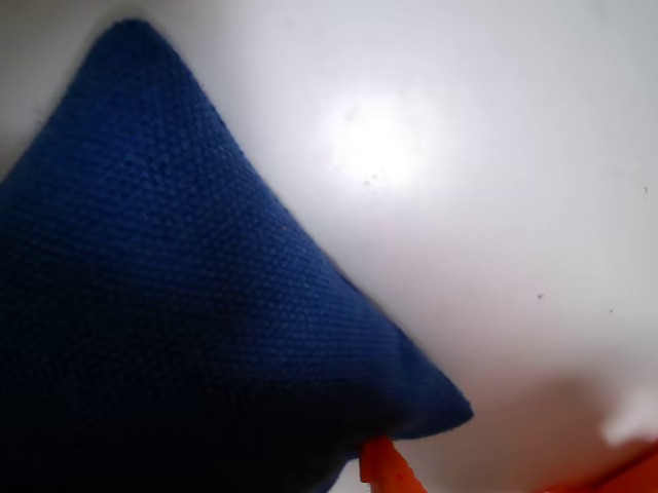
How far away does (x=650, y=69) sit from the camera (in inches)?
2.25

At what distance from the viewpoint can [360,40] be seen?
0.200ft

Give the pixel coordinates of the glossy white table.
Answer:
[494, 154]

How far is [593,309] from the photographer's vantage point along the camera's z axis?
0.084 meters

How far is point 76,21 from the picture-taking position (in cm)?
5.9

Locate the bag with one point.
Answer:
(176, 309)
